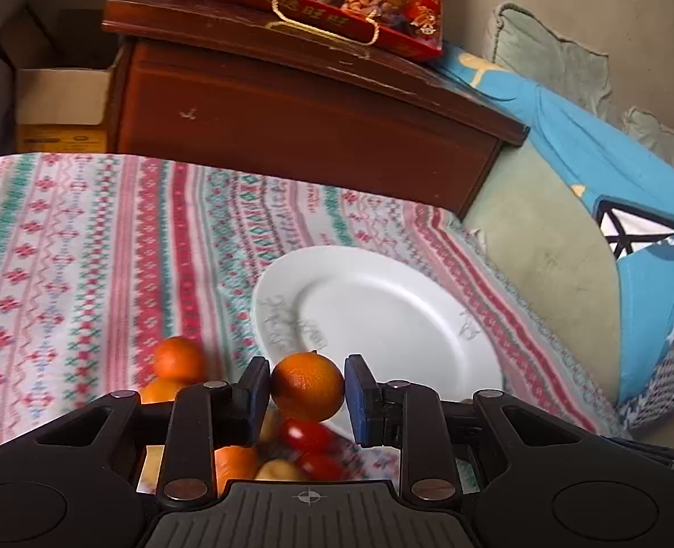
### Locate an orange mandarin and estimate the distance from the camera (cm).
(307, 385), 14 centimetres

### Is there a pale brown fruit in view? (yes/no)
Yes.

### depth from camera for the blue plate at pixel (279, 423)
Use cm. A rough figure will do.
Not in view.

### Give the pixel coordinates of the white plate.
(400, 309)

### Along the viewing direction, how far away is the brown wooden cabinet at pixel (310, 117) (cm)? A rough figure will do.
40 centimetres.

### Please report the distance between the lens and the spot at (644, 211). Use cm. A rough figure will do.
34 centimetres.

